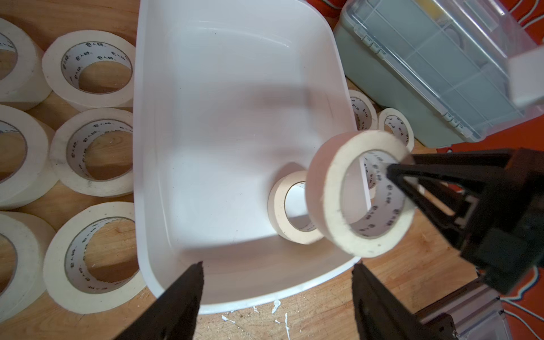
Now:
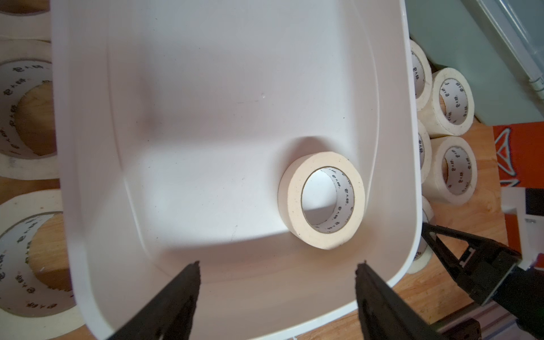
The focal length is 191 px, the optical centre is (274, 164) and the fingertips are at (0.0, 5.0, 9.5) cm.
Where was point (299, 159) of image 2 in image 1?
[281, 179]
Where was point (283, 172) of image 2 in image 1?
[271, 189]
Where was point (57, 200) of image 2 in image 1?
[116, 208]
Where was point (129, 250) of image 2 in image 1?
[163, 243]
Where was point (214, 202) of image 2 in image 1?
[220, 212]
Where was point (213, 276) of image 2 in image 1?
[220, 268]
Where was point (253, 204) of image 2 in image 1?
[249, 213]
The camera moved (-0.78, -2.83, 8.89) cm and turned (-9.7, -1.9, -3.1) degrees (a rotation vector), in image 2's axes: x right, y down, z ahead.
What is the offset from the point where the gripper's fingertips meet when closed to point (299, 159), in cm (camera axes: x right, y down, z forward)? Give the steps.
Match in image 1: (281, 179)
Lens distortion: small, but non-square pixels can throw off triangulation
Depth by eye: about 25.7 cm
Right of the camera = (x - centre x) * depth / focal length = (299 - 274) * 25.7 / 191 = 3.4 cm
Down from the camera = (y - centre y) * depth / focal length = (159 - 164) * 25.7 / 191 = -0.7 cm
Offset = (right, down, depth) - fingertips = (3.4, -0.7, 25.7) - (0.0, 5.0, 9.5) = (3.4, -5.7, 16.2) cm
If I closed now, would that point be between the fingertips? no
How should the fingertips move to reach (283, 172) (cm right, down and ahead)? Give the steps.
Match in image 1: (271, 189)
Lens distortion: small, but non-square pixels can throw off triangulation
Depth by eye: about 26.5 cm
Right of the camera: about 1.3 cm
Down from the camera: about 0.9 cm
Offset = (right, down, depth) - fingertips = (1.3, 0.9, 26.5) - (0.0, 5.0, 9.5) = (1.3, -4.1, 17.0) cm
If I closed now, would that point be between the fingertips? no
